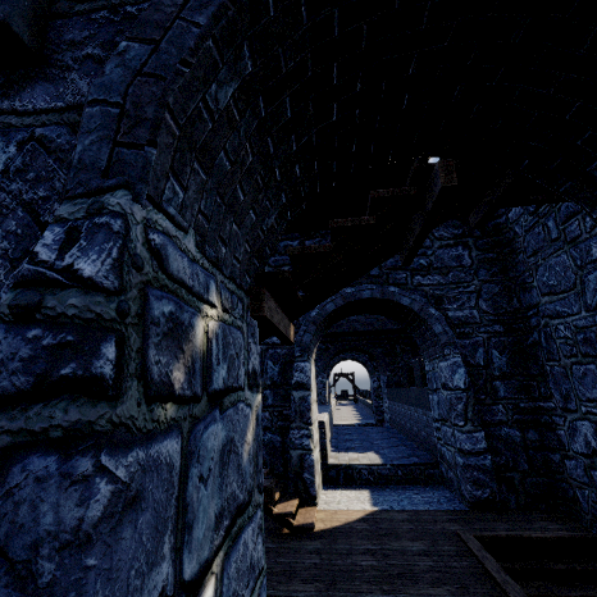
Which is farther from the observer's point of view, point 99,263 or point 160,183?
point 160,183

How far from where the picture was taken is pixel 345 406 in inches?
2118

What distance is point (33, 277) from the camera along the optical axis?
1135 millimetres

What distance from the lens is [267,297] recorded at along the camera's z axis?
2723 millimetres

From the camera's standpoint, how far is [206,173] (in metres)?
1.84

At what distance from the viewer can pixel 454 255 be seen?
932 cm

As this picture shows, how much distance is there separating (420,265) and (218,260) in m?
7.83

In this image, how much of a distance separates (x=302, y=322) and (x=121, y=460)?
8.21 metres

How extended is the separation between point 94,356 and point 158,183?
66 cm

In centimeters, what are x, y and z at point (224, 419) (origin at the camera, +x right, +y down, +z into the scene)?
(-38, 61, 215)

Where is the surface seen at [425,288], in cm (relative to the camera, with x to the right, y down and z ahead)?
(277, -26, 923)

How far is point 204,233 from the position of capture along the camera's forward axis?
193 cm

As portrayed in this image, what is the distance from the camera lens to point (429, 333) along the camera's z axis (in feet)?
30.7

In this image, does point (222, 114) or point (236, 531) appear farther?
point (236, 531)

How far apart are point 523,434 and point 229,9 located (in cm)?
917

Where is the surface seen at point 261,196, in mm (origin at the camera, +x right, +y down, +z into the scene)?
(-243, -674, 2615)

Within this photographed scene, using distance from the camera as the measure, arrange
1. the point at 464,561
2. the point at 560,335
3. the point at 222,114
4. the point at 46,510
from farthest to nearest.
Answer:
1. the point at 560,335
2. the point at 464,561
3. the point at 222,114
4. the point at 46,510

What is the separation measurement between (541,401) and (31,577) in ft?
29.8

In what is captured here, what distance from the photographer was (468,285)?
9164 mm

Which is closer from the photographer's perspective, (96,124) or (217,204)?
(96,124)

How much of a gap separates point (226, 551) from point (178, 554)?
656mm

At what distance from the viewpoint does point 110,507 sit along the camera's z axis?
109 cm

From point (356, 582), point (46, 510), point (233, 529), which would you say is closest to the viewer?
point (46, 510)
